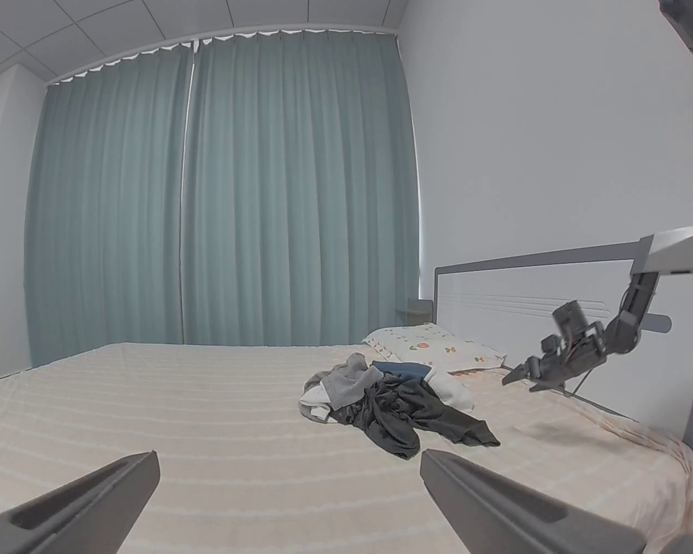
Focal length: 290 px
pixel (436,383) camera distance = 0.74 meters
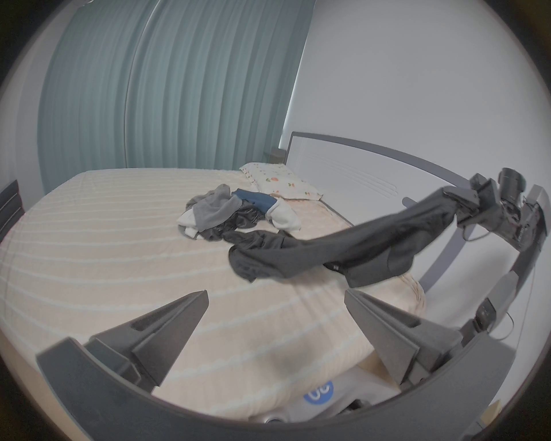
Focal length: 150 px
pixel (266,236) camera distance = 0.47 meters
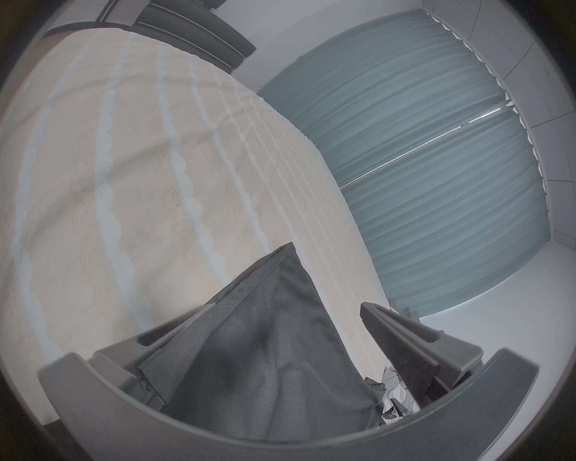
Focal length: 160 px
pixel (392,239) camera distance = 1.31 meters
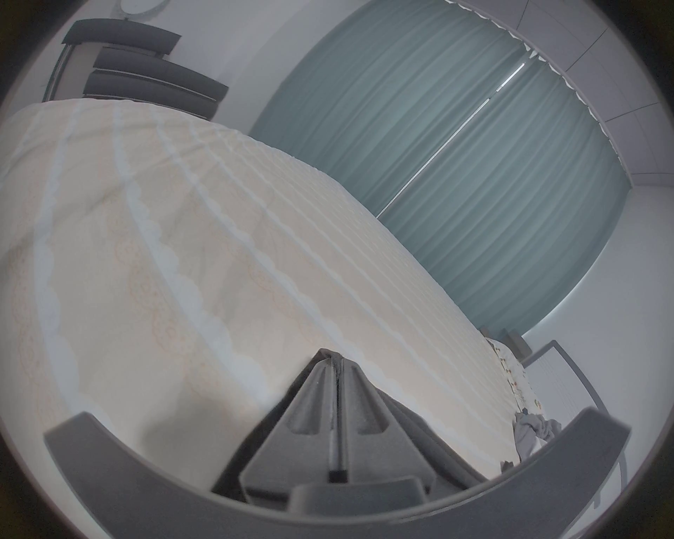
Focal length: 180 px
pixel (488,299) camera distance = 1.22 meters
